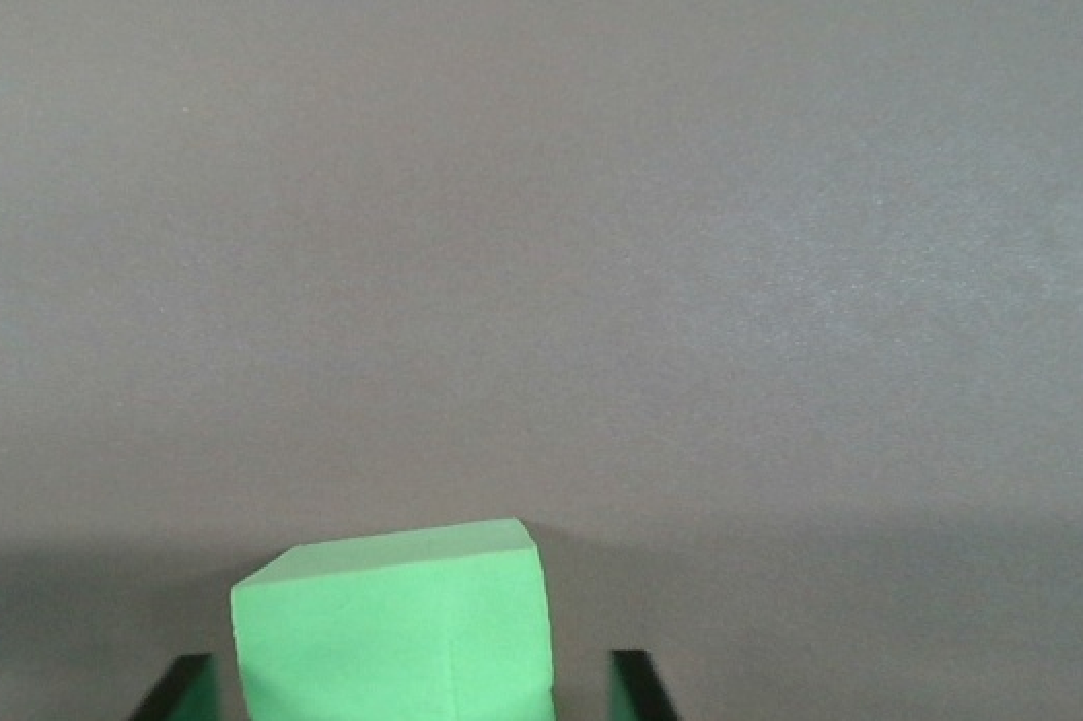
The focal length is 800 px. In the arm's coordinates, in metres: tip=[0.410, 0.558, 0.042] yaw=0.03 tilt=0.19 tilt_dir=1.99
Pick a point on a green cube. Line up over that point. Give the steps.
Green cube: at (402, 701)
Going straight down, the gripper lands at: (415, 672)
Error right in the picture: about 0.000 m
Error up in the picture: about 0.001 m
Picture right, in the arm's axes = (cos(yaw), sin(yaw)) = (cos(0.03), sin(0.03)) = (1.000, 0.030)
Picture up, in the arm's axes = (-sin(yaw), cos(yaw)) = (-0.030, 1.000)
Move = error right * picture right + error up * picture up = 0.000 * (1.000, 0.030) + 0.001 * (-0.030, 1.000) = (0.000, 0.001) m
Target = tip + move = (0.410, 0.558) + (0.000, 0.001) = (0.410, 0.559) m
Length of the move = sqrt(0.000^2 + 0.001^2) = 0.001 m
Lined up already (within 0.02 m)? 0.001 < 0.02, so yes
